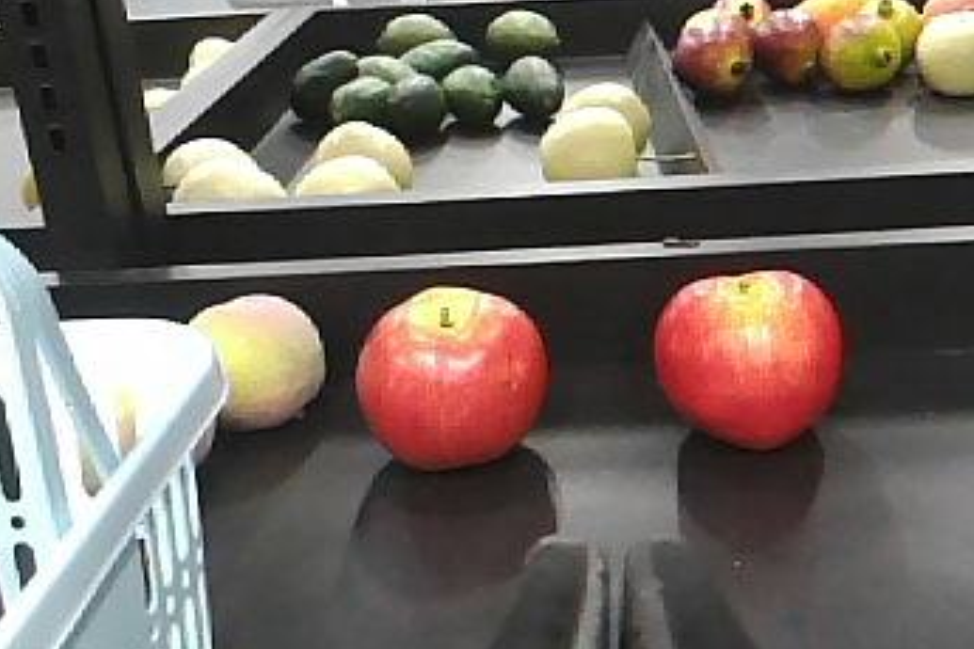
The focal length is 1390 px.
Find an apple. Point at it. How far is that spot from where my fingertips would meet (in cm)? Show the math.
Where the fingertips would meet: at (612, 646), depth ~ 12.0 cm
Apple: at (453, 373), depth ~ 68.6 cm
Ahead = object depth - fingertip depth = 68.6 - 12.0 = 56.6 cm
Right of the fingertips ~ -7.8 cm
Down from the fingertips ~ 0.7 cm
Straight-line distance = sqrt(ahead**2 + right**2 + down**2) = sqrt(56.6**2 + (-7.8)**2 + 0.7**2) = 57.1 cm
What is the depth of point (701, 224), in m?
0.909
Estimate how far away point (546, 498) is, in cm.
69.5
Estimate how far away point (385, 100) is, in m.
1.273
